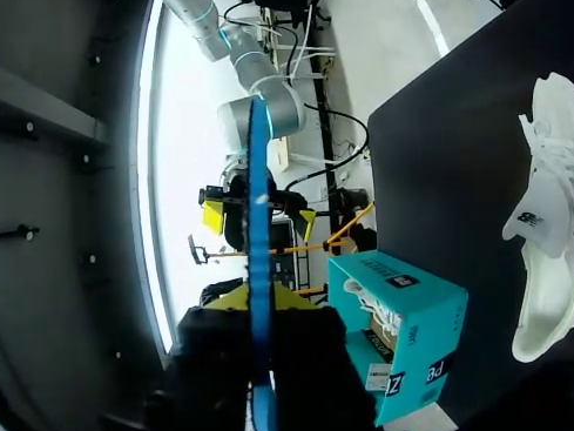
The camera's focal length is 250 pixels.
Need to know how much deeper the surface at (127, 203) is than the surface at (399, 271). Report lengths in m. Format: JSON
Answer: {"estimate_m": 2.25}
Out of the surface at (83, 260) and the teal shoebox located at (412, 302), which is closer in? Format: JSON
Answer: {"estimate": "teal shoebox located at (412, 302)"}
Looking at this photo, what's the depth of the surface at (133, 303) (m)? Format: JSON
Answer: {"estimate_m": 2.91}
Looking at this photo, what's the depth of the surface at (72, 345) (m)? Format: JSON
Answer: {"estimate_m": 1.79}
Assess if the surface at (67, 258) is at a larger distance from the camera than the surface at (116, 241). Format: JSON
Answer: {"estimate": false}
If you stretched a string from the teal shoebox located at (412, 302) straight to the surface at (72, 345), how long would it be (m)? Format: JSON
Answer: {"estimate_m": 3.40}
